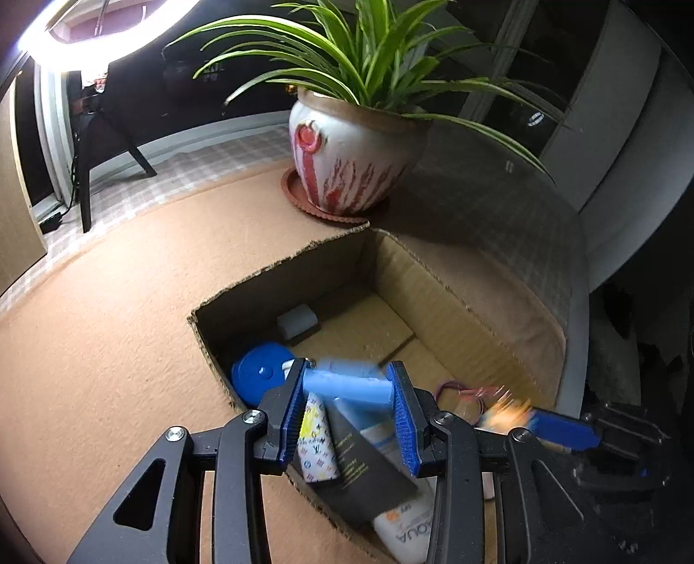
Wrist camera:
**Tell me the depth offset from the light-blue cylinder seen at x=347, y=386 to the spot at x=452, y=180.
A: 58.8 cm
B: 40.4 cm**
B

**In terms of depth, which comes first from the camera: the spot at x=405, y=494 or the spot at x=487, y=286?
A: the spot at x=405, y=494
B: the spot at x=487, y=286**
A

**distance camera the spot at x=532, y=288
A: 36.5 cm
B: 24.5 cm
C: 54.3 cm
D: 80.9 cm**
A

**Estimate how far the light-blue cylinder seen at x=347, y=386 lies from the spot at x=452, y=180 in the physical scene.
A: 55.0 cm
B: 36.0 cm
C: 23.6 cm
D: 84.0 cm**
A

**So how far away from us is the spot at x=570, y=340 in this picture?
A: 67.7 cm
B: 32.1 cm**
B

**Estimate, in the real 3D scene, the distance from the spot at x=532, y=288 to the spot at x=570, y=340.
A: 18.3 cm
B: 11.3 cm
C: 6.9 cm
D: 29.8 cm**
B

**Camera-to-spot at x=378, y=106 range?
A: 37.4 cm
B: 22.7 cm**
B

